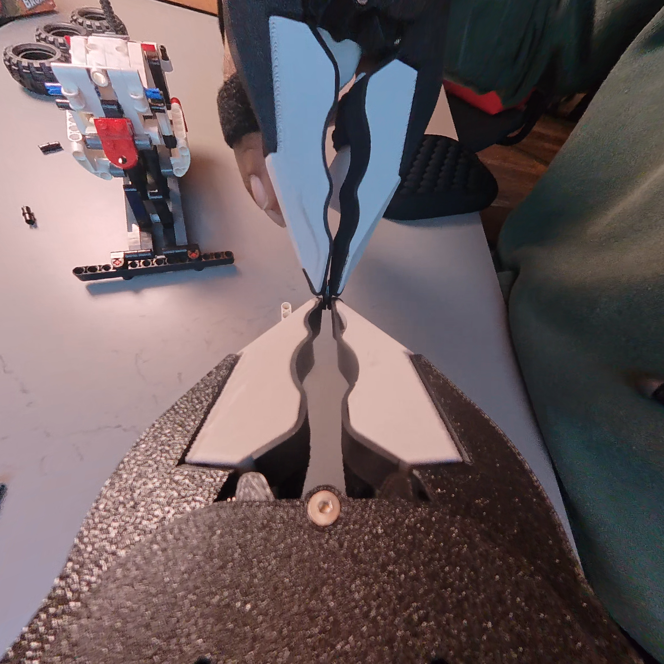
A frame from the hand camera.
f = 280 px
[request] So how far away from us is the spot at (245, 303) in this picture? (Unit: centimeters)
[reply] around 21.3 centimeters
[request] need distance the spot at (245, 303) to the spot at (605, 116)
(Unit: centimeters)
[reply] around 29.4 centimeters
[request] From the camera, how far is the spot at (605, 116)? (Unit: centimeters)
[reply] around 20.0 centimeters
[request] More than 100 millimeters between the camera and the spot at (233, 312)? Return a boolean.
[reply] true
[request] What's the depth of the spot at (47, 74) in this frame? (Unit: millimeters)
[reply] around 271 millimeters
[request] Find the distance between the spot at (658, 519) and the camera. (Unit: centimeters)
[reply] around 14.8 centimeters
